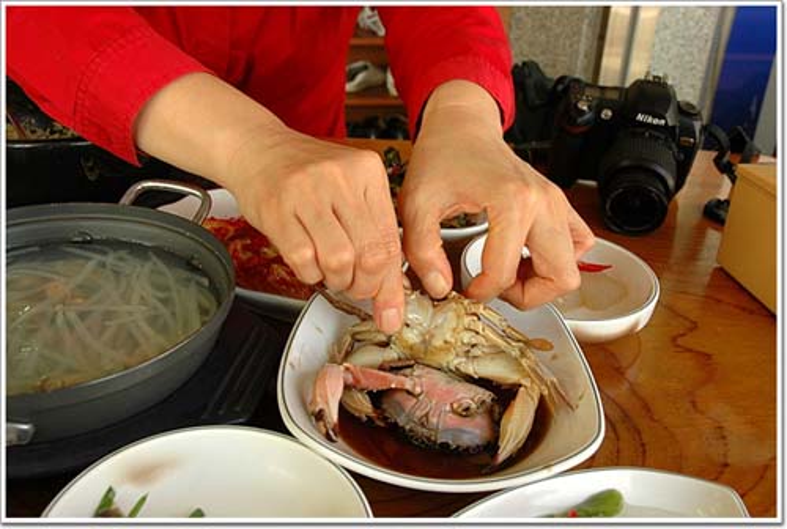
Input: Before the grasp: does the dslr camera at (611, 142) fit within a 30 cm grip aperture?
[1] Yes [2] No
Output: 1
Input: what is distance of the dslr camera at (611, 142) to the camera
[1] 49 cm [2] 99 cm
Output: 2
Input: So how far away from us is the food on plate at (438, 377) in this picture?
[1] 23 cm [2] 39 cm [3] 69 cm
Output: 3
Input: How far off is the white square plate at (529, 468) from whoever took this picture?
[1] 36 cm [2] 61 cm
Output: 2
